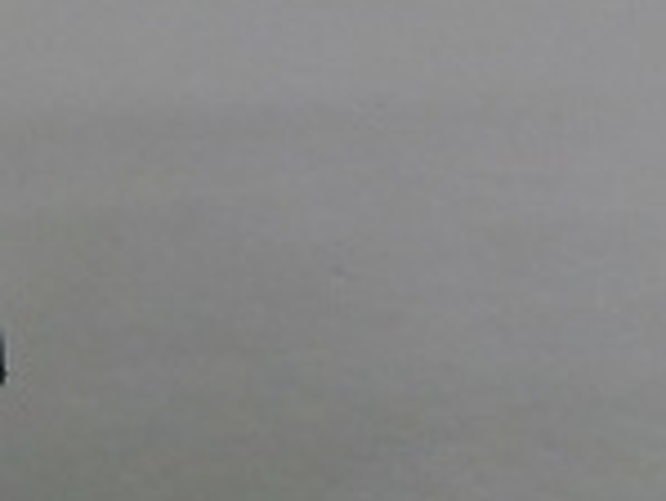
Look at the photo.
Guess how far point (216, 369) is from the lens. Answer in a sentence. The camera sees point (216, 369) at a depth of 145 mm.
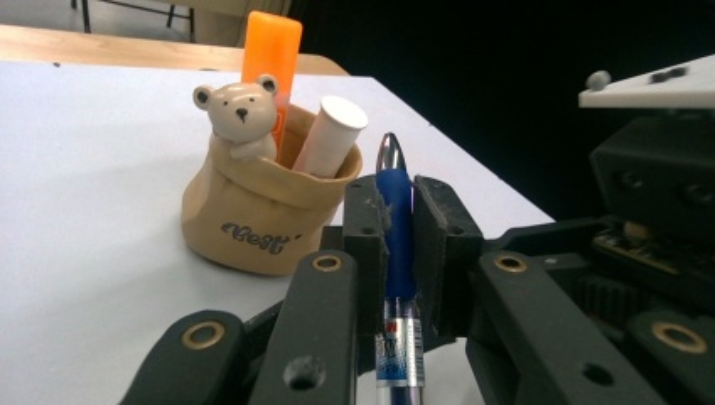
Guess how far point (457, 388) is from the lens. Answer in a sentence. The camera sees point (457, 388) at a depth of 210 mm.
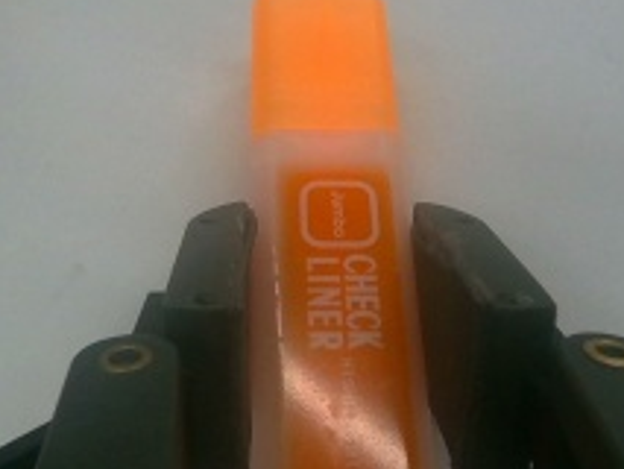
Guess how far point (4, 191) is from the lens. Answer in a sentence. The camera sees point (4, 191) at a depth of 121 mm.
